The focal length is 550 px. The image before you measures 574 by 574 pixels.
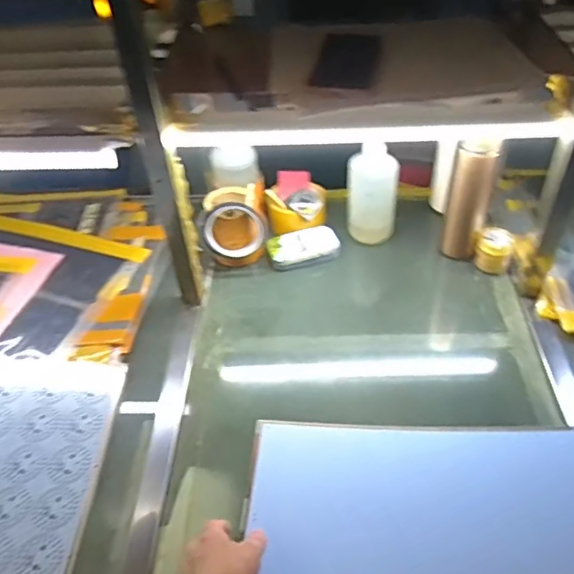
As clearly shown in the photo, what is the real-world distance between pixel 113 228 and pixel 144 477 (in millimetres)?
497

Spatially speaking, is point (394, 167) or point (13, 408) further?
point (394, 167)

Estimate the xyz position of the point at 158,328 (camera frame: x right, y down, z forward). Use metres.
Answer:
(-0.192, 0.061, 0.820)

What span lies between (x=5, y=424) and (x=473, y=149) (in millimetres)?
730

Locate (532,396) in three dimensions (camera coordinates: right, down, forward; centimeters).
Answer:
(31.9, 14.2, 71.7)

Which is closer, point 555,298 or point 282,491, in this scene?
point 282,491

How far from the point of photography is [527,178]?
3.468 feet

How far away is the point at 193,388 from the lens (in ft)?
2.439

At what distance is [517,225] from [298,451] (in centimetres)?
59.6

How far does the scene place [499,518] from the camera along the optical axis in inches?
22.97

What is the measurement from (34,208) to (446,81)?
79.6 cm

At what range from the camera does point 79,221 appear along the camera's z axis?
3.362 ft

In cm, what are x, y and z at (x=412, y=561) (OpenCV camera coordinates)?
(13.1, 28.7, 58.0)

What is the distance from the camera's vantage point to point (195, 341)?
0.806 meters

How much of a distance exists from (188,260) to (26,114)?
27.8 centimetres

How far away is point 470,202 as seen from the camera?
847 millimetres

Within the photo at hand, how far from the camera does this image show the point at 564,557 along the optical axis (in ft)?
1.822

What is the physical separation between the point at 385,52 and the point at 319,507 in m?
0.574

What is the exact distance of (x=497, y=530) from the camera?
0.579 m

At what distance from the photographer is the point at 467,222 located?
87.0 centimetres

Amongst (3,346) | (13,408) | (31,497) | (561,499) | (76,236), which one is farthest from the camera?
(76,236)

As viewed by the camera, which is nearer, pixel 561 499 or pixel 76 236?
pixel 561 499

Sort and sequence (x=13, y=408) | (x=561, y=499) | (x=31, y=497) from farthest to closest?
(x=13, y=408) > (x=31, y=497) > (x=561, y=499)
